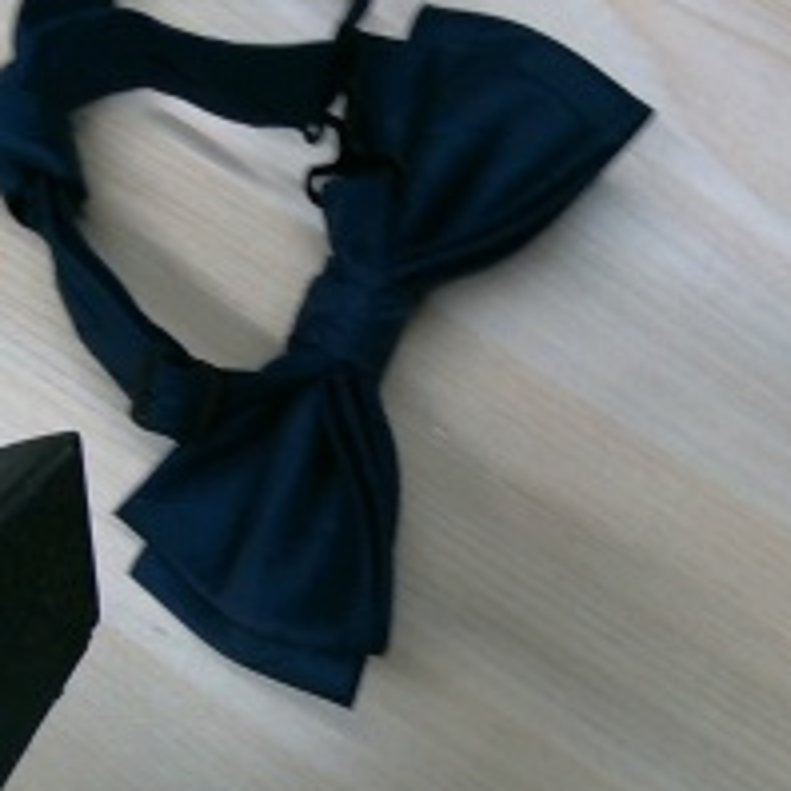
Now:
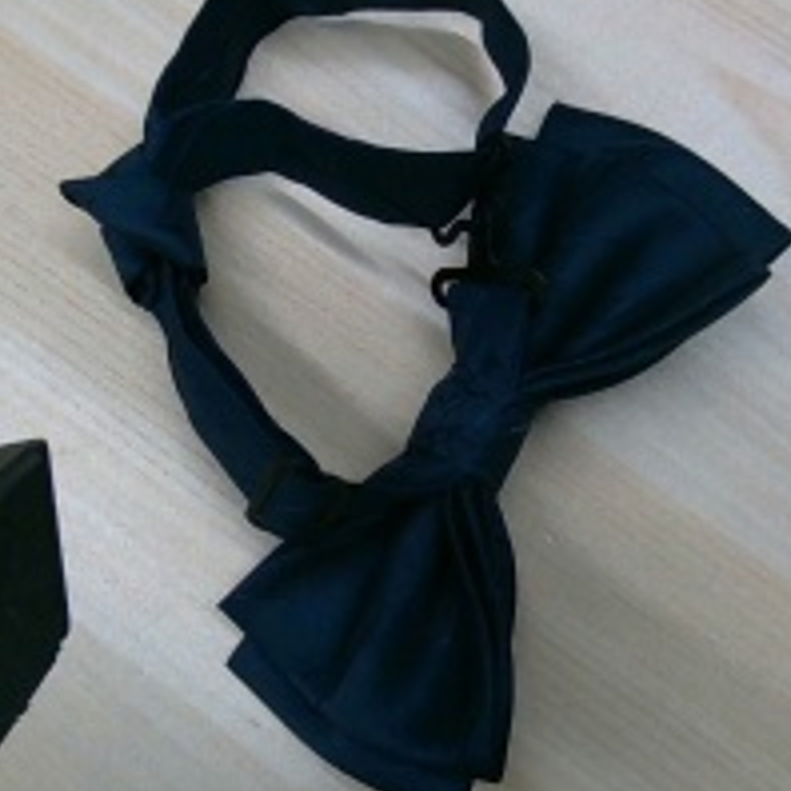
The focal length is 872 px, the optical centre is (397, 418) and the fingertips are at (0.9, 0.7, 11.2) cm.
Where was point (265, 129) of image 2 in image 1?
[133, 41]
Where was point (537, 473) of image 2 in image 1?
[422, 367]
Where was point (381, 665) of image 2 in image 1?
[268, 554]
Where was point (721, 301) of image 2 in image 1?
[579, 172]
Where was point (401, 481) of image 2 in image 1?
[276, 370]
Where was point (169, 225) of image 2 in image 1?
[41, 138]
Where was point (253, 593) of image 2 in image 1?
[149, 498]
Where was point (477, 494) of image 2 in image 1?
[352, 381]
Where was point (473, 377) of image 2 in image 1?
[345, 266]
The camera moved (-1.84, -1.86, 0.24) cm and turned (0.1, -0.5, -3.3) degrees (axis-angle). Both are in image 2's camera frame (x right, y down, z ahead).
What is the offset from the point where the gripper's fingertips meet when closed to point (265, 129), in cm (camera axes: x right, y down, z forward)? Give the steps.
Match in image 1: (133, 41)
Lens distortion: small
With the camera's turn undone = (133, 41) rotated by (-0.1, 0.5, 3.3) degrees = (163, 29)
Parallax in x = 163 - 265 = -102 px
Pixels from centre = 163 - 397 = -234 px
Depth = (focal length × move right - pixels from centre × move ahead) / parallax = (872 × (-1.84) - (-234) × 0.24) / (-102) = (-1604.48 - (-56.16)) / (-102) = -1548.32 / (-102) = 15.2 cm
Right of the camera = (x - centre x) × depth / focal length = (265 - 397) × 15.2 / 872 = -2.3 cm
Down from the camera = (y - centre y) × depth / focal length = (129 - 418) × 15.2 / 872 = -5.0 cm
From the fingertips = (right, down, depth) - fingertips = (-2.3, -5.0, 15.2) - (0.9, 0.7, 11.2) = (-3.2, -5.7, 4.0) cm
Between the fingers? no
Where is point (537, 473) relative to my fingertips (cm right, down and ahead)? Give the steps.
Match in image 1: (422, 367)
Lens distortion: small
With the camera's turn undone = (422, 367) rotated by (-0.1, 0.5, 3.3) degrees = (432, 370)
Parallax in x = 432 - 537 = -105 px
Pixels from centre = 432 - 397 = 35 px
Depth = (focal length × move right - pixels from centre × move ahead) / parallax = (872 × (-1.84) - 35 × 0.24) / (-105) = (-1604.48 - 8.4) / (-105) = -1612.88 / (-105) = 15.4 cm
Right of the camera = (x - centre x) × depth / focal length = (537 - 397) × 15.4 / 872 = 2.5 cm
Down from the camera = (y - centre y) × depth / focal length = (473 - 418) × 15.4 / 872 = 1.0 cm
From the fingertips = (right, down, depth) - fingertips = (2.5, 1.0, 15.4) - (0.9, 0.7, 11.2) = (1.6, 0.3, 4.2) cm
Between the fingers? no
